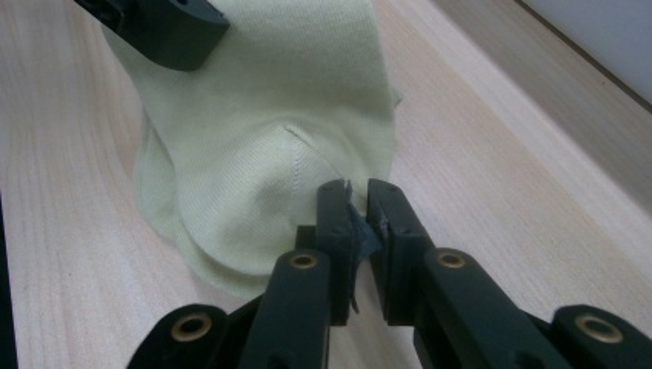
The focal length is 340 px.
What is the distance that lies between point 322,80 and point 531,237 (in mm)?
89

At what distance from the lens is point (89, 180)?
0.137 meters

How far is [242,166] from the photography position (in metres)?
0.088

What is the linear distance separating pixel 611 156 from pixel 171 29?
152 mm

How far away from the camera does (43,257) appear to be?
125 mm

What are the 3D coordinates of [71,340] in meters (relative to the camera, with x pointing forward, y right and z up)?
(0.112, -0.086, -0.053)

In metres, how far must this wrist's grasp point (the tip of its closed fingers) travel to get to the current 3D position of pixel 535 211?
0.066

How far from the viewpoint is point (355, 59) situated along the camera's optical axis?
0.080 m

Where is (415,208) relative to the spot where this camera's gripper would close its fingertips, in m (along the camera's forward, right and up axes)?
(0.009, 0.024, -0.002)

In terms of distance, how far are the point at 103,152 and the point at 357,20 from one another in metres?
0.124

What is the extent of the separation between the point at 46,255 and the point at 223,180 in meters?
0.091

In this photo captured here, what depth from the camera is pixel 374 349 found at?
104 mm

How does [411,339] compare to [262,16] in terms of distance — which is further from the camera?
[411,339]

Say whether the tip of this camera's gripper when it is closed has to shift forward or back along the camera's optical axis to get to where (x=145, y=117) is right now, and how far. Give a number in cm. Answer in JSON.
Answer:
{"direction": "forward", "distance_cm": 3.1}

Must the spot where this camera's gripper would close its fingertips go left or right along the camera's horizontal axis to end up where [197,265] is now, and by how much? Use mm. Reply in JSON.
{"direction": "left", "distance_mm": 47}

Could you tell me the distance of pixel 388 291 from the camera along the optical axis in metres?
0.071

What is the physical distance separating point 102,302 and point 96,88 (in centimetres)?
10.0

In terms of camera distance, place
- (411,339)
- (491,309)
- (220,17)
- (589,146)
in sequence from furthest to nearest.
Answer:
(589,146) → (411,339) → (220,17) → (491,309)

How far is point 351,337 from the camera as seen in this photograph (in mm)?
106

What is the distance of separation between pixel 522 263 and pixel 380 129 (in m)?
0.066

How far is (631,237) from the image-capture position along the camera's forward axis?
0.364 feet

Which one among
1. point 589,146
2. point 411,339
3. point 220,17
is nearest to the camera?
point 220,17

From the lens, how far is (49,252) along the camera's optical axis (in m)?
0.126

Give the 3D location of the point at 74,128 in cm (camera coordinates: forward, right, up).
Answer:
(14.8, -11.2, 2.5)

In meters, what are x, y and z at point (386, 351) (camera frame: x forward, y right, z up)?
(0.103, 0.019, -0.052)

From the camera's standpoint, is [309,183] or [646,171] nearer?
[309,183]

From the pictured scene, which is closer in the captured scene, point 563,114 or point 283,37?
point 283,37
